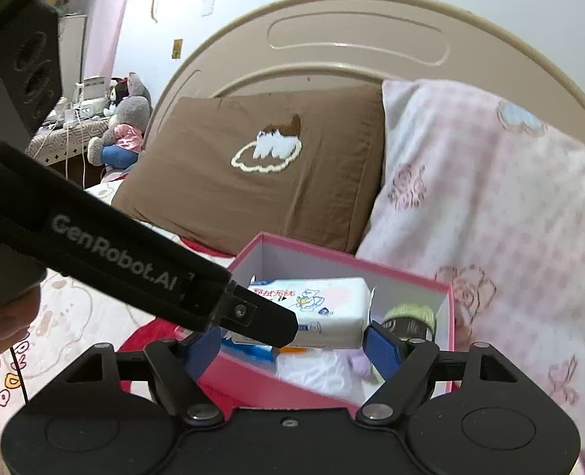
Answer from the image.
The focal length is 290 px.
- Which has the lower depth value, the pink box at <251, 378> or point <107, 306>?
- The pink box at <251, 378> sits closer.
- Depth to point <279, 57>, please.
- Somewhere near 56.8 cm.
- Please compute the straight-line distance between the pink box at <251, 378> and the headboard at <354, 37>.
- Straight line: 56.9 cm.
- Tell me the distance from the viewpoint to point <152, 25>.
- 97.9 cm.
- I'd like the distance from the camera to point <289, 241>.
- Estimated at 41.2 cm.
- Straight-line distance, point <268, 36> to point <107, 306>?
- That's roughly 64.9 cm.
